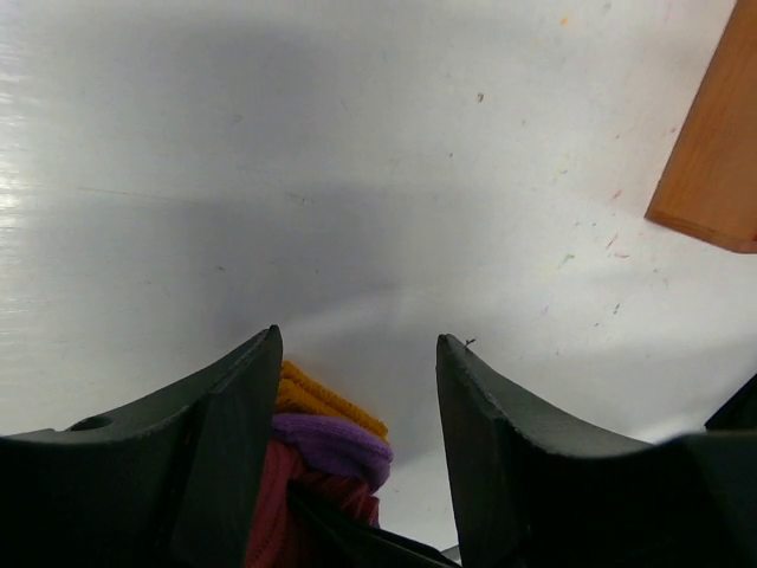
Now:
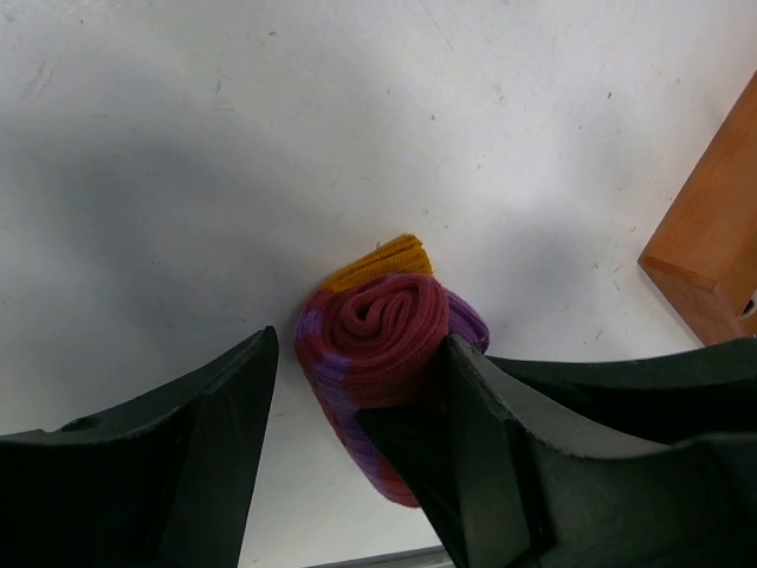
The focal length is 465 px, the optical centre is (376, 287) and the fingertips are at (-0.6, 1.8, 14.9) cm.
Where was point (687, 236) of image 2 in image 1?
[701, 178]
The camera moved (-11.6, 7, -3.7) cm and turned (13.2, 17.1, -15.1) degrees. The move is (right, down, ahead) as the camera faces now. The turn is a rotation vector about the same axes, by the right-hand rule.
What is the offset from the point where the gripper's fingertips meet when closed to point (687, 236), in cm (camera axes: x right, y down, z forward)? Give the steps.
Match in image 1: (701, 178)
Lens distortion: small
Corrected for the turn = (701, 178) rotated by (-13.2, -17.1, 15.1) degrees = (526, 352)
Shift in x = 526 − 687 = -161 px
Pixels from centre = 526 − 376 = 150 px
Depth = (focal length × move right − pixels from centre × move ahead) / shift = (465 × (-11.6) − 150 × (-3.7)) / (-161) = (-5394 − (-555)) / (-161) = -4839 / (-161) = 30.1 cm
Right of the camera ≈ 20.4 cm
Down from the camera ≈ -3.3 cm
Offset = (right, down, depth) − fingertips = (20.4, -3.3, 30.1) − (-0.6, 1.8, 14.9) = (21.0, -5.1, 15.2) cm
Between the fingers? no
